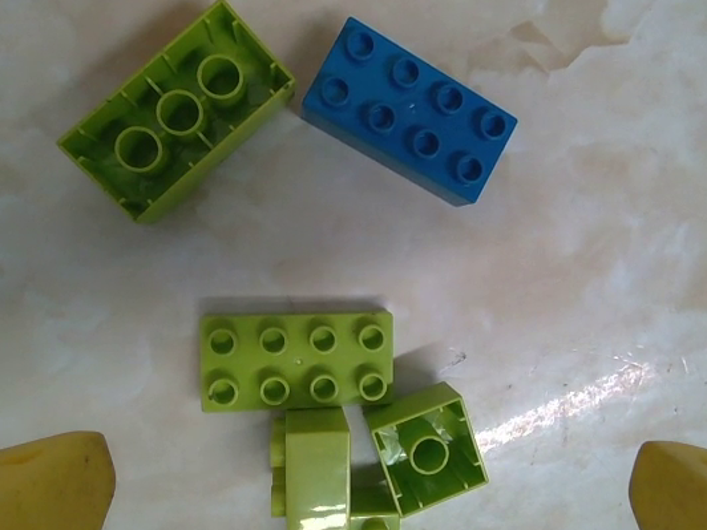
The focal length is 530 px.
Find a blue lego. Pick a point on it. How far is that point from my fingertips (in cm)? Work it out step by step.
Where the fingertips would meet: pixel (373, 463), depth: about 9.4 cm
Blue lego: pixel (375, 96), depth: about 16.2 cm
Ahead = object depth - fingertip depth = 16.2 - 9.4 = 6.8 cm
Right of the fingertips: about 0.1 cm
Down from the fingertips: about -8.9 cm
Distance = sqrt(ahead^2 + right^2 + down^2) = sqrt(6.8^2 + 0.1^2 + (-8.9)^2) = 11.2 cm
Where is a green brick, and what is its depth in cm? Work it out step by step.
Pixel: (148, 145)
Edge pixels: (102, 186), (261, 43)
Apparent size = sqrt((261 - 102)^2 + (186 - 43)^2) = 214 px
Real size: about 6.3 cm
Distance from the camera = focal length * real size / apparent size = 530 * 6.3 / 214 = 15.6 cm
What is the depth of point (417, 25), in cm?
18.2
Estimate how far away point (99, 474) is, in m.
0.091
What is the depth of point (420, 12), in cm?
18.2
